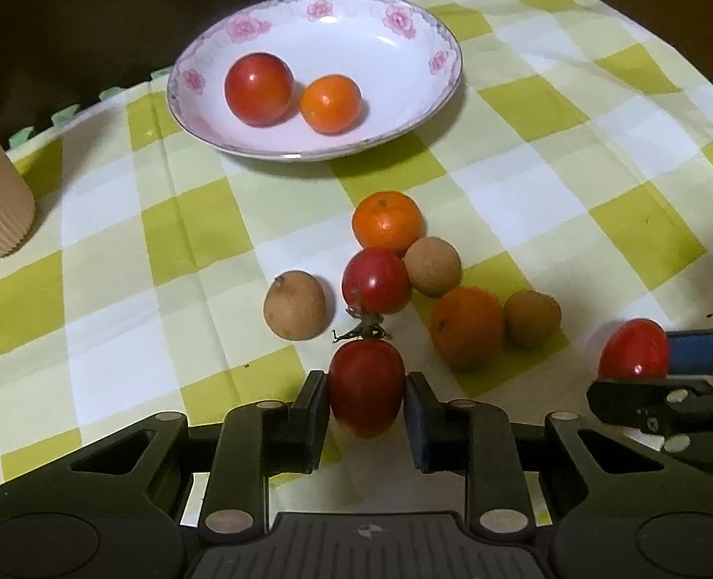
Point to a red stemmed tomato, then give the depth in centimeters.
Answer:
(367, 394), 14.7 centimeters

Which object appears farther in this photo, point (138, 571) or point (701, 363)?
point (701, 363)

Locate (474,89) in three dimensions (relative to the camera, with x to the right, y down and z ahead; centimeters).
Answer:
(7.9, -13.5, 28.8)

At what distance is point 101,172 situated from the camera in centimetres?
27.2

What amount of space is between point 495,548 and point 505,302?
6.65 inches

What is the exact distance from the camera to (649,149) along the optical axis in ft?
0.82

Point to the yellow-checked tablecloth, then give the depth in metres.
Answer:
[588, 154], 0.253 metres

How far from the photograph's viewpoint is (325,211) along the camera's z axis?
24.5 centimetres

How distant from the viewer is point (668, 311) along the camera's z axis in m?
0.20

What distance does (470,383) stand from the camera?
194 millimetres

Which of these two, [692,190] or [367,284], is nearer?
[367,284]

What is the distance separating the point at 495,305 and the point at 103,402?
0.604 ft

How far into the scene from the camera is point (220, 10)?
0.994 ft

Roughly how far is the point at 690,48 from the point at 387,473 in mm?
846

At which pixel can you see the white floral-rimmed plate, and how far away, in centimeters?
[420, 43], 28.5 centimeters

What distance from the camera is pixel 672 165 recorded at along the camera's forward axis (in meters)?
0.24

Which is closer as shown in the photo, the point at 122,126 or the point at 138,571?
the point at 138,571

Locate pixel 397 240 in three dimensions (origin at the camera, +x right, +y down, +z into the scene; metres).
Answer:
(0.019, -0.022, 0.211)

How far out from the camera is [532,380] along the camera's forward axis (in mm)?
192

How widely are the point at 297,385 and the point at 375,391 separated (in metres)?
0.06
